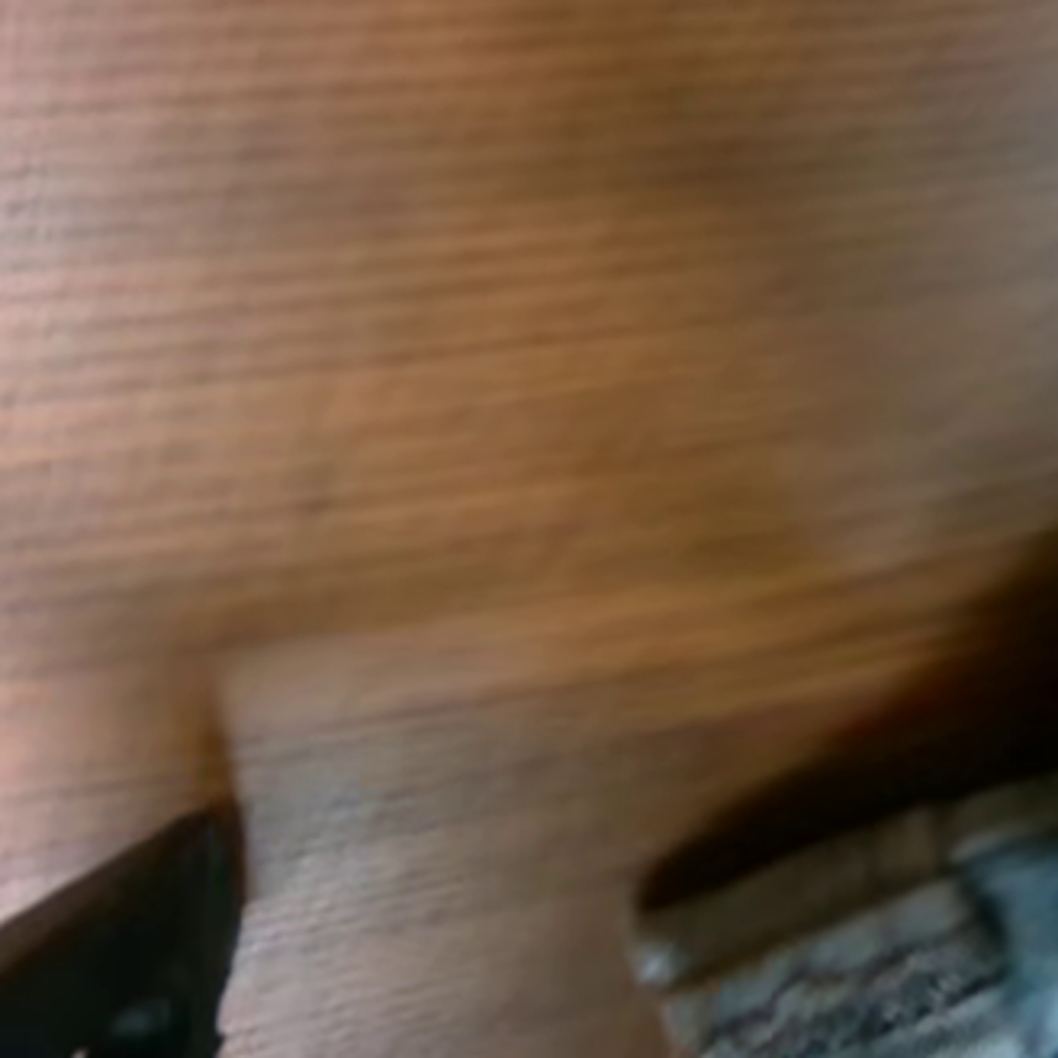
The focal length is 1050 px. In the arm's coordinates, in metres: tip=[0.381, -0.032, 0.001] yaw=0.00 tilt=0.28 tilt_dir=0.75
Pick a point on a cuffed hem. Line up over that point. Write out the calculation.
Cuffed hem: at (847, 950)
Spot straight below the gripper: (633, 779)
Gap right in the image ≈ 0.022 m
Gap up in the image ≈ -0.018 m
Image right, in the arm's axes = (cos(yaw), sin(yaw)) = (cos(0.00), sin(0.00)) = (1.000, 0.000)
Image up, in the arm's axes = (-sin(yaw), cos(yaw)) = (0.000, 1.000)
Move = gap right × image right + gap up × image up = 0.022 × (1.000, 0.000) + (-0.018) × (0.000, 1.000) = (0.022, -0.018) m
Goal = tip + move = (0.381, -0.032) + (0.022, -0.018) = (0.403, -0.050) m
Distance to move = √(0.022² + (-0.018)²) = 0.028 m
Lined up before moving (within 0.02 m)? 0.028 ≥ 0.02, so no
